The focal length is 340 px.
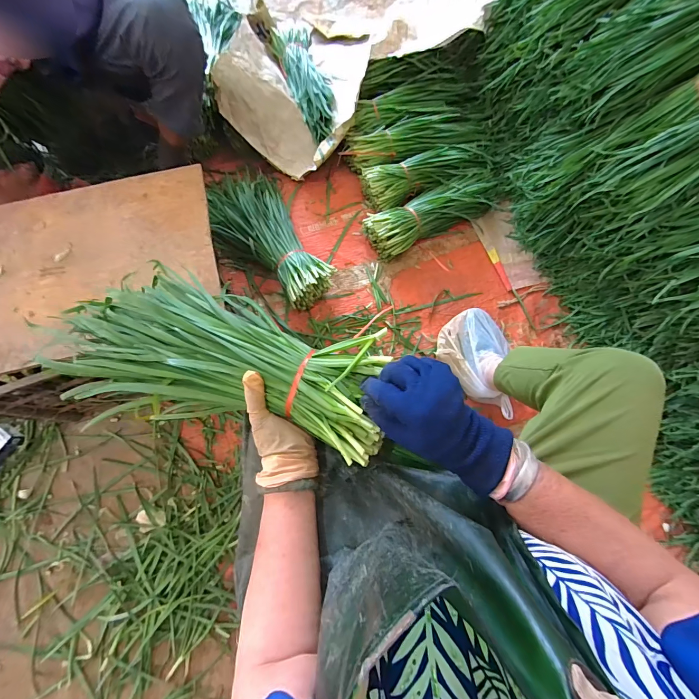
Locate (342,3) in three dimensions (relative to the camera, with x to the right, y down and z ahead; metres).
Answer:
(-0.026, -1.284, 1.258)

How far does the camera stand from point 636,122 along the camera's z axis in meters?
0.73

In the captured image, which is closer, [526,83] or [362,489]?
[362,489]

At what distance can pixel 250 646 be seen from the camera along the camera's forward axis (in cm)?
30.1

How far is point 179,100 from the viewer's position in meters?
0.70

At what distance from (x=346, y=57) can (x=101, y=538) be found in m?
1.45

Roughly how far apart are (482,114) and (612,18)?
12.95 inches

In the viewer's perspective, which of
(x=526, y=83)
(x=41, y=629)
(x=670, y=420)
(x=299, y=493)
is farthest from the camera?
(x=526, y=83)

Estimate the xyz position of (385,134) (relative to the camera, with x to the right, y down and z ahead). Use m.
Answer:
(0.103, -0.612, 0.967)

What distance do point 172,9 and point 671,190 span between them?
972mm

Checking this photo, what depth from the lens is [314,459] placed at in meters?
0.39

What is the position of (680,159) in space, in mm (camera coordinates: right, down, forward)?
(646, -371, 661)

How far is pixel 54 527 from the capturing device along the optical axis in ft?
2.47

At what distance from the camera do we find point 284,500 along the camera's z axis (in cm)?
35.9

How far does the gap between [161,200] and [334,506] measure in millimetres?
636

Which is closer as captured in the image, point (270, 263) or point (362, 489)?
point (362, 489)

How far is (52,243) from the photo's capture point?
2.040 feet

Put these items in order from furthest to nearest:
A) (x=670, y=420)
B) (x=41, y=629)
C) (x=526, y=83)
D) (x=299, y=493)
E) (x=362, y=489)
1. (x=526, y=83)
2. (x=670, y=420)
3. (x=41, y=629)
4. (x=362, y=489)
5. (x=299, y=493)

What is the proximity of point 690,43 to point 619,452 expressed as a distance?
32.84 inches

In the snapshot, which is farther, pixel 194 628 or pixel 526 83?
pixel 526 83

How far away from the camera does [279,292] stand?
0.91 m

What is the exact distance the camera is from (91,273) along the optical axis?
60.6 centimetres

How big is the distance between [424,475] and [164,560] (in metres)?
0.66
